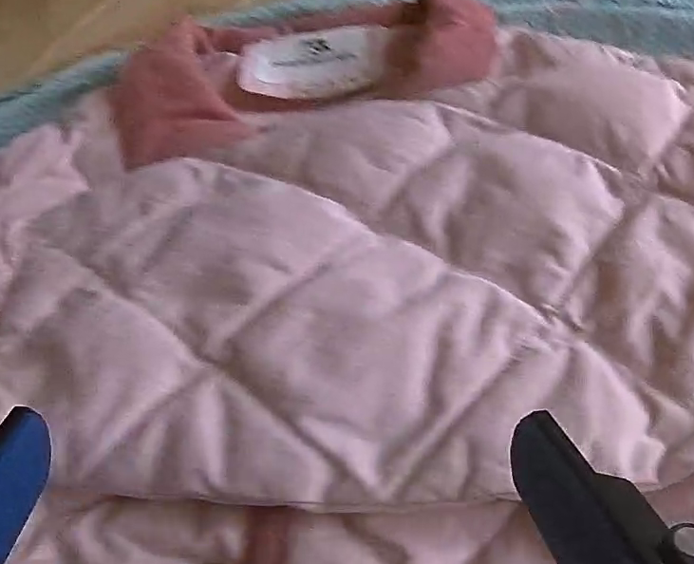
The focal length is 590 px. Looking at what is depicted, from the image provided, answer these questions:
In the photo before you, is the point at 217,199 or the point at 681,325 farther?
the point at 217,199

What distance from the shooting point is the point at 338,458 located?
0.546 ft

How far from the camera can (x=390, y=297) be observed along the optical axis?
0.19 m

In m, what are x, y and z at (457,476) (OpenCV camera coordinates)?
(0.032, 0.055, 0.159)

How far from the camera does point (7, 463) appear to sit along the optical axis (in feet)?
0.28

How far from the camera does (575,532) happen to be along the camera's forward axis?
85mm

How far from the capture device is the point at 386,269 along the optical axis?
19.8cm

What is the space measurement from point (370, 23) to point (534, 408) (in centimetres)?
29.0

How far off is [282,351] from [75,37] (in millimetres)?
552

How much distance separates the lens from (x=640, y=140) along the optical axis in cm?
20.9

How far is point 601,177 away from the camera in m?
0.21

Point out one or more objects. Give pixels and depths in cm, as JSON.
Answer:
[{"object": "darker pink collar", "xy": [181, 88], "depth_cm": 32.0}, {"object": "pink quilted jacket", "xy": [380, 317], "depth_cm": 18.5}]

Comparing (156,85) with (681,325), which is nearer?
(681,325)

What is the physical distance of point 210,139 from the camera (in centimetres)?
30.1

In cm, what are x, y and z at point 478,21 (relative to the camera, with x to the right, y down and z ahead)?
(8.0, -15.0, 31.2)

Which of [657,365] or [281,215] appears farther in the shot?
[281,215]

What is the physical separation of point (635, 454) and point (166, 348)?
154mm
